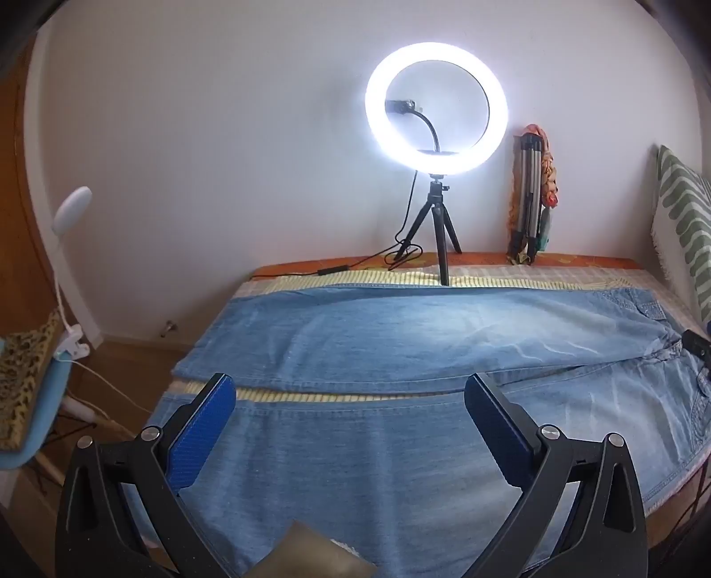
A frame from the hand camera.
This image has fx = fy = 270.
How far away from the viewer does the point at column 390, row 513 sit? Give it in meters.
~0.18 meters
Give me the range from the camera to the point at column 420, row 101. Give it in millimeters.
~461 millimeters
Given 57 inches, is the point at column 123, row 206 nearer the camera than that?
yes
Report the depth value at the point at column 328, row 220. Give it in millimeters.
~620 millimeters
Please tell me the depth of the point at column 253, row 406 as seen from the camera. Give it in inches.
~12 inches
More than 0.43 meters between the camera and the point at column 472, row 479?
no
